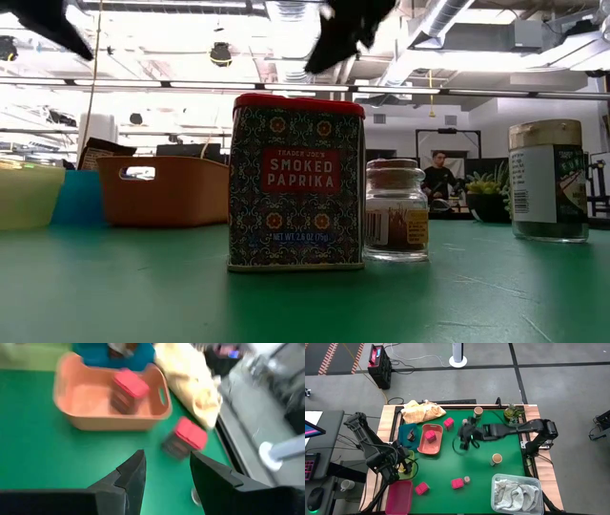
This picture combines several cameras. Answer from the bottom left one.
The lateral move that lines the hand up with the loose tin @ (191,436) is 0.06 m right.
The depth of the loose tin @ (191,436) is 0.29 m.
